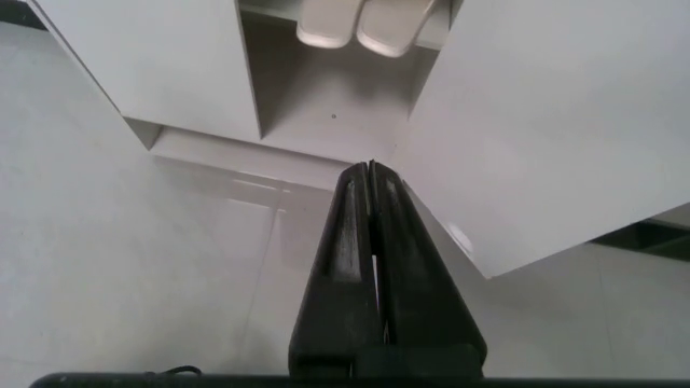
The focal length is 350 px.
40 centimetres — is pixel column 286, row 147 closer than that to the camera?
No.

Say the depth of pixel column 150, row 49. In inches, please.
20.7 inches, roughly.

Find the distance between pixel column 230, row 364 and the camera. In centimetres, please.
Roughly 62.9 centimetres.

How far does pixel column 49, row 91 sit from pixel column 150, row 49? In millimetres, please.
Approximately 496 millimetres.

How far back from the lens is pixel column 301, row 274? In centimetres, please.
The depth is 68.4 centimetres.

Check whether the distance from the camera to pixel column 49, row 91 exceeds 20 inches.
Yes.

